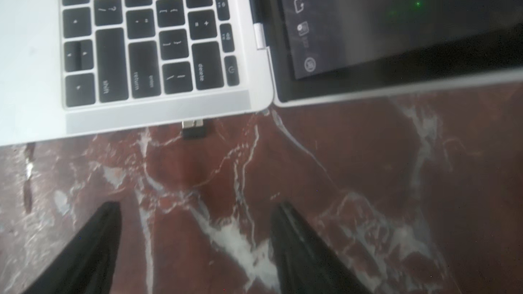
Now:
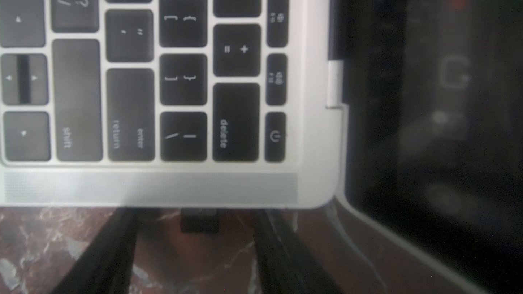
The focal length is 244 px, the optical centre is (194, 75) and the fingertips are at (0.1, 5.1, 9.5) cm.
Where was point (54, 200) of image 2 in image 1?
[99, 128]
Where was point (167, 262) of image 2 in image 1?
[175, 175]
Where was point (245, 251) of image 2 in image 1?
[227, 157]
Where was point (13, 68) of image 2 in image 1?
[72, 49]
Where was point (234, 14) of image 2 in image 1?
[198, 5]
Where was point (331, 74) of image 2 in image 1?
[256, 31]
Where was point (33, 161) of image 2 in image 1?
[84, 105]
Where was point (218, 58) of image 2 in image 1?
[192, 30]
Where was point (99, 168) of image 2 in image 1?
[127, 103]
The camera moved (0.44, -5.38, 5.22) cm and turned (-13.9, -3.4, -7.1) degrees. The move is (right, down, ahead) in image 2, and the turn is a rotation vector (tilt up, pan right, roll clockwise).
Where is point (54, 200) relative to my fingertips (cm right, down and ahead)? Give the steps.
Same point in image 1: (99, 128)
Lens distortion: small
With the camera's turn undone = (99, 128) rotated by (13.9, 3.4, 7.1) degrees = (115, 57)
Disparity in y = 57 - 200 = -143 px
Pixels from centre = 57 - 75 = -18 px
Depth = (focal length * move down - pixels from centre * move ahead) / disparity = (244 * (-5.38) - (-18) * 5.22) / (-143) = (-1312.72 - (-93.96)) / (-143) = -1218.76 / (-143) = 8.5 cm
Right of the camera: about -4.9 cm
Down from the camera: about 4.1 cm
Offset = (right, down, depth) - fingertips = (-4.9, 4.1, 8.5) - (0.1, 5.1, 9.5) = (-5.0, -1.0, -1.0) cm
Between the fingers? maybe
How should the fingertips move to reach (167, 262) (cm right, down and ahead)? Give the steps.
Same point in image 1: (175, 175)
Lens distortion: small
With the camera's turn undone = (175, 175) rotated by (13.9, 3.4, 7.1) degrees = (182, 109)
Disparity in y = 109 - 262 = -153 px
Pixels from centre = 109 - 75 = 34 px
Depth = (focal length * move down - pixels from centre * move ahead) / disparity = (244 * (-5.38) - 34 * 5.22) / (-153) = (-1312.72 - 177.48) / (-153) = -1490.2 / (-153) = 9.7 cm
Right of the camera: about -1.1 cm
Down from the camera: about 7.0 cm
Offset = (right, down, depth) - fingertips = (-1.1, 7.0, 9.7) - (0.1, 5.1, 9.5) = (-1.2, 1.9, 0.2) cm
Between the fingers? no
